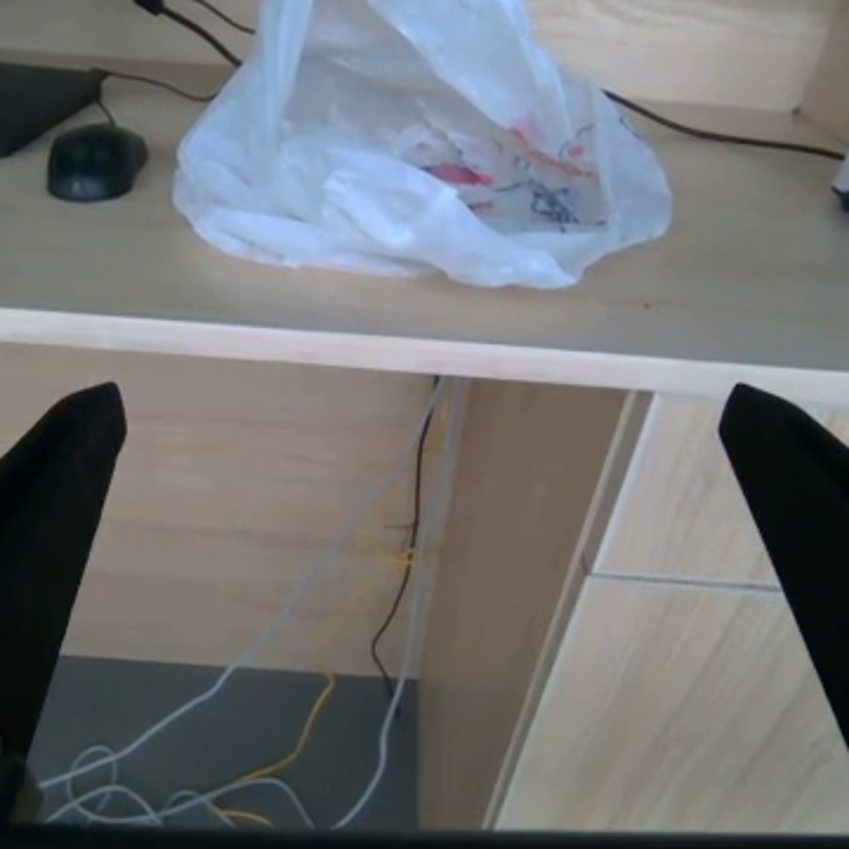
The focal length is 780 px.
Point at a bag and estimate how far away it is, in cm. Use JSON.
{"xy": [307, 185], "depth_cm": 37.8}
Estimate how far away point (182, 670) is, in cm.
129.3
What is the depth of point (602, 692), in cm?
53.4
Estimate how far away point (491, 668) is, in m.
0.69
